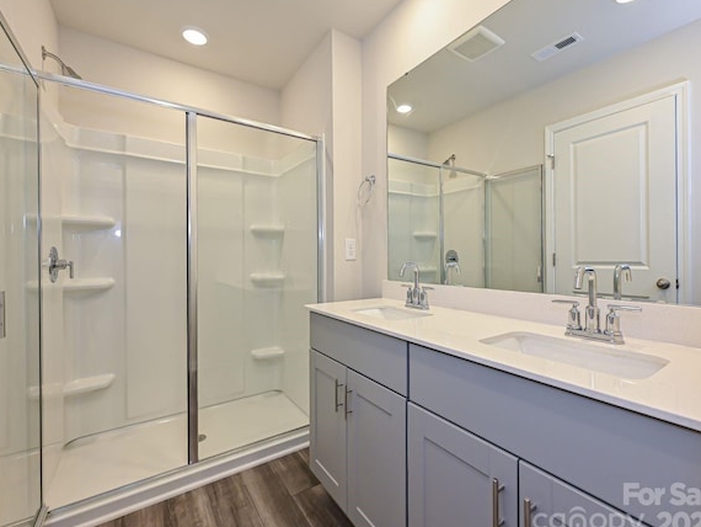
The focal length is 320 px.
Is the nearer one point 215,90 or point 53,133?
point 53,133

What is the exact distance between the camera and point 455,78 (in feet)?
5.09

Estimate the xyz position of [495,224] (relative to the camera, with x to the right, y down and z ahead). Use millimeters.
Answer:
(637, -171, 1404)

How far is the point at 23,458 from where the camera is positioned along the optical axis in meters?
1.23

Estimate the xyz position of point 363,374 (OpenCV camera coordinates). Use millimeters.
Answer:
(49, 413, 1204)

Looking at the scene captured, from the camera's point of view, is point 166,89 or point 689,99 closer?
point 689,99

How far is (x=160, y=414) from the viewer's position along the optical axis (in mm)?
2208

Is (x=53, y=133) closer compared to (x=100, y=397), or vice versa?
(x=53, y=133)

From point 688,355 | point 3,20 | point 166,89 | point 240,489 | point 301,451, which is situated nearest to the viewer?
point 688,355

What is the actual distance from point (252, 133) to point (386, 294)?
1.65 meters

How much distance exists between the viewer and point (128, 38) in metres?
2.13

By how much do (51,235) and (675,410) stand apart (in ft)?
7.78

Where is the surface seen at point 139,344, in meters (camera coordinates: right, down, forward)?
(-1.39, 0.53, 2.17)

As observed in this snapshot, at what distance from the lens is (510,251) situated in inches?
52.2

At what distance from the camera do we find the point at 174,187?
223 cm

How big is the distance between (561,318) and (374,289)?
1.07 m

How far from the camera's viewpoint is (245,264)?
2.47 meters

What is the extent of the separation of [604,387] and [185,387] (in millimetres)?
2432

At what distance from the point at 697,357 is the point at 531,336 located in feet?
1.22

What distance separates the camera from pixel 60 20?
1.95 meters

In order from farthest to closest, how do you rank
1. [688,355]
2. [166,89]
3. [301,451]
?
1. [166,89]
2. [301,451]
3. [688,355]

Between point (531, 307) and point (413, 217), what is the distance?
2.68ft

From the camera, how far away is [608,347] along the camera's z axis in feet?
2.83
